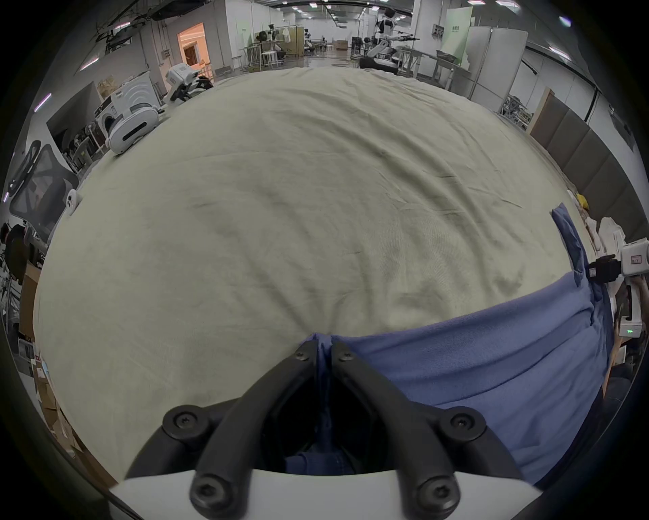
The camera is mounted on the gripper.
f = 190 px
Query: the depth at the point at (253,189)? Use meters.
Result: 0.152 m.
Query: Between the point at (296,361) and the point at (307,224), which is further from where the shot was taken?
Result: The point at (307,224).
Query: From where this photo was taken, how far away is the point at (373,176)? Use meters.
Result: 0.162 m.
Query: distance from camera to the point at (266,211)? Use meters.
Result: 0.141 m.
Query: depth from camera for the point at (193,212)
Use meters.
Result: 0.142 m.
